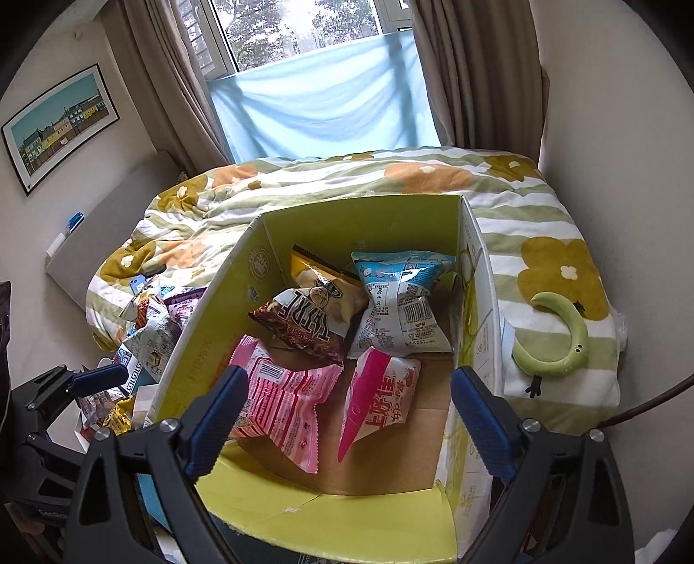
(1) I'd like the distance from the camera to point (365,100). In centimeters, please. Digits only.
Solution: 106.8
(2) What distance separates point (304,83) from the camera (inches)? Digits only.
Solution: 40.7
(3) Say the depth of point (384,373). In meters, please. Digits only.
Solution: 0.193
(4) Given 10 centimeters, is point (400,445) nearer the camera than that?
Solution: No
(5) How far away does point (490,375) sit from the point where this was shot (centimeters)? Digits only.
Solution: 12.8
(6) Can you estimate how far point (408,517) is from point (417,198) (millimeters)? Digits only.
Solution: 280
